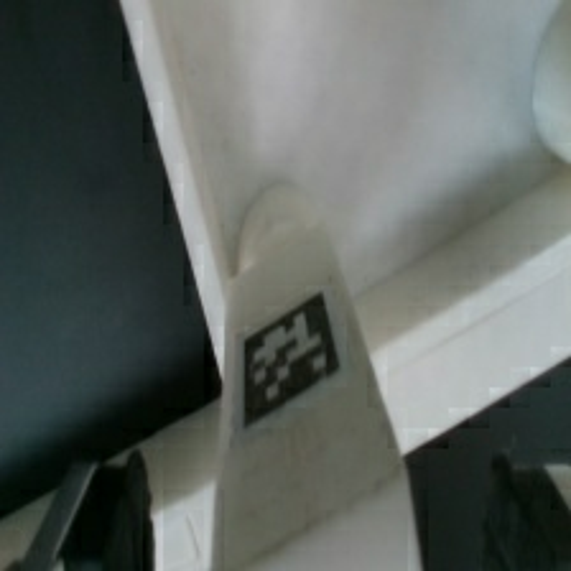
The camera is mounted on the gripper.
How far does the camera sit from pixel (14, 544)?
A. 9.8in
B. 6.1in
B
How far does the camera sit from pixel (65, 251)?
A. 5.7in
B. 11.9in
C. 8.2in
A
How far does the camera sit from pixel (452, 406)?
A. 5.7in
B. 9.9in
A
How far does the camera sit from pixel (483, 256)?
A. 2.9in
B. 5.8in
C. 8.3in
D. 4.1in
B
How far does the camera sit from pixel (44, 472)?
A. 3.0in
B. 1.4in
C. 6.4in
C
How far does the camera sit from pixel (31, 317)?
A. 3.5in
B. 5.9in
B
